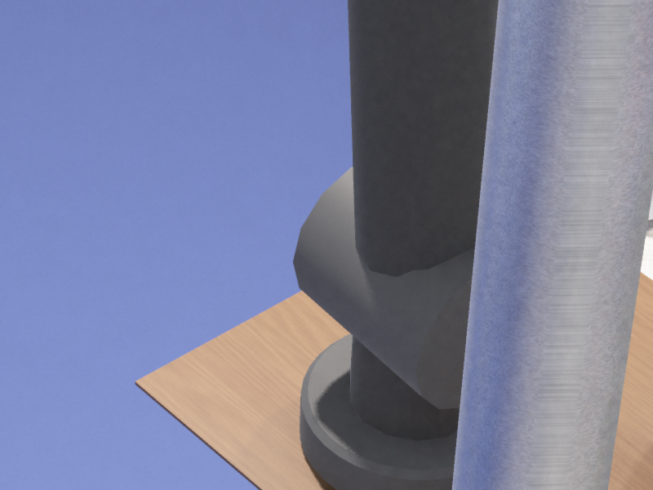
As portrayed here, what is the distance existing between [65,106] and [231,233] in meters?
0.278

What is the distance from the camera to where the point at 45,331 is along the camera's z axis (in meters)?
2.506

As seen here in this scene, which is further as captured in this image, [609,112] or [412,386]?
[412,386]

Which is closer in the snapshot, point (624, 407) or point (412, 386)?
point (412, 386)

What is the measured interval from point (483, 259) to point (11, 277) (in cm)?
167.4

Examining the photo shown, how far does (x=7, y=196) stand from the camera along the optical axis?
2.666 m

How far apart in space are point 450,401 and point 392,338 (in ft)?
0.183

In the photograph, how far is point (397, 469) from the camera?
145.7cm

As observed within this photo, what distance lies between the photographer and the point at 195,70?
284.8 cm

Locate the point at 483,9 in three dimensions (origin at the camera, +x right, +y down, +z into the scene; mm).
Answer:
(79, -118, 1289)

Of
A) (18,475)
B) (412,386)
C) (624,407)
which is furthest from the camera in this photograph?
(18,475)

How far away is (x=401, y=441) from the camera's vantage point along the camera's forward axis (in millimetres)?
1474

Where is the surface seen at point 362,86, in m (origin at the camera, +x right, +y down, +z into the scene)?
(0.018, -0.081, 1.328)

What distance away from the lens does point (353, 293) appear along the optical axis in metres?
1.421

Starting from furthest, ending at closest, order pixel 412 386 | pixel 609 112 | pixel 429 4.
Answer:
1. pixel 412 386
2. pixel 429 4
3. pixel 609 112

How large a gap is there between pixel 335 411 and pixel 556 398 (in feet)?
1.793

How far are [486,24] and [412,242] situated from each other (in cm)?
14.1

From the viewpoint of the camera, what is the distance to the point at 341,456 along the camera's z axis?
146.8 cm

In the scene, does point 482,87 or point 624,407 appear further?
point 624,407

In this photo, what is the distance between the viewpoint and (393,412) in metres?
1.465

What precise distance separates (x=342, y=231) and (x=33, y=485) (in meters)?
0.985

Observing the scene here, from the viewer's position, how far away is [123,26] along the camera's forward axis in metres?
2.908

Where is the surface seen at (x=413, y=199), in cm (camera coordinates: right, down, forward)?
(4.6, -2.4, 135.8)
